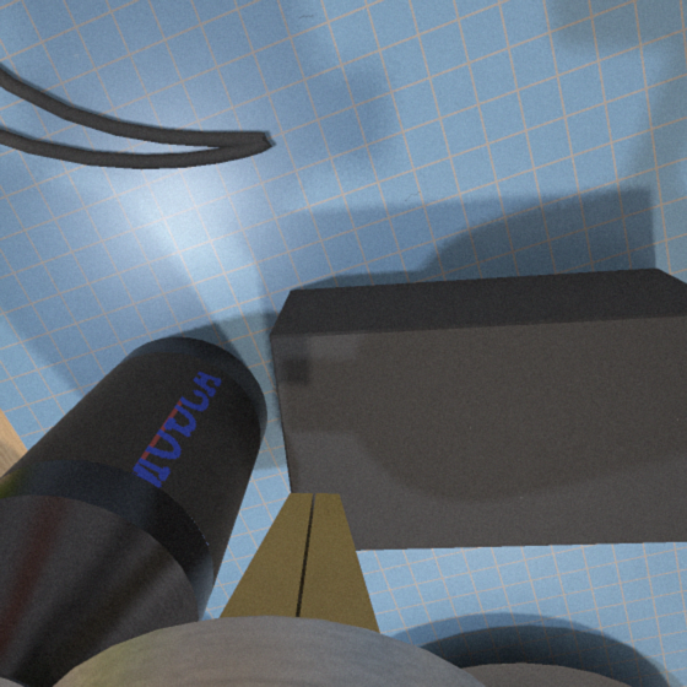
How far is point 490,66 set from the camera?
0.561 ft

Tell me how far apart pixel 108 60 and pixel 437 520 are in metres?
0.18

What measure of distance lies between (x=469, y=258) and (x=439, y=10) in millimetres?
78

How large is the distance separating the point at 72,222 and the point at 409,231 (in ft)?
0.39

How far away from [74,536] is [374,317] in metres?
0.10

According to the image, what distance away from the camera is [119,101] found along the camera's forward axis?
0.590 ft

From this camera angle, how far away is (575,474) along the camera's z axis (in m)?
0.17

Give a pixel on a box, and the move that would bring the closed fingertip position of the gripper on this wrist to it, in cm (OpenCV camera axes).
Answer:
[491,409], offset (5.1, -2.1, 2.8)

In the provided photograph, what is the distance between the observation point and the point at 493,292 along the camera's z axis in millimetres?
180

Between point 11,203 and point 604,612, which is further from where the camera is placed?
point 604,612

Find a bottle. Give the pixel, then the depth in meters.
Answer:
(125, 508), 0.126 meters

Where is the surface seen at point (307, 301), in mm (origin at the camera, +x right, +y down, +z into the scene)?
(-12, -14, 186)

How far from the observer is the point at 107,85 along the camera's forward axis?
0.584 ft

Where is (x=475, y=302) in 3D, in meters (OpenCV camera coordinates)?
(0.041, -0.013, 0.172)

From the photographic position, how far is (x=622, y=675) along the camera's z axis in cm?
26.8

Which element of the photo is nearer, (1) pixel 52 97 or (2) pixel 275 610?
(2) pixel 275 610

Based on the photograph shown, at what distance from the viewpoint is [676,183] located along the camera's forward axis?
0.18 metres

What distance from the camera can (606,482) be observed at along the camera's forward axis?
17.1cm

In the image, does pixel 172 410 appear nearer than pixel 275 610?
No
